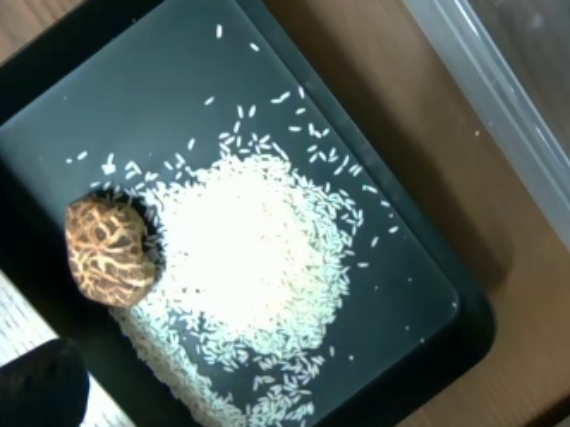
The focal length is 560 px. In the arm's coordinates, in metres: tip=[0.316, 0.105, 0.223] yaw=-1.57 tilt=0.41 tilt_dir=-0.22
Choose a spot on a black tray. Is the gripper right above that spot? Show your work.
Black tray: pixel (35, 115)
Spot straight below the gripper: (311, 205)
Offset right in the image ≈ -0.156 m
Offset up in the image ≈ 0.050 m
Image right, in the arm's axes = (cos(yaw), sin(yaw)) = (cos(-1.57), sin(-1.57)) = (0.001, -1.000)
Image up, in the arm's axes = (-sin(yaw), cos(yaw)) = (1.000, 0.001)
Move = offset right × image right + offset up × image up = -0.156 × (0.001, -1.000) + 0.050 × (1.000, 0.001) = (0.050, 0.156) m
Target = tip + move = (0.316, 0.105) + (0.050, 0.156) = (0.366, 0.261) m
Length of the move = √(0.050² + 0.156²) = 0.164 m
Lined up (within 0.02 m)? 0.164 ≥ 0.02, so no
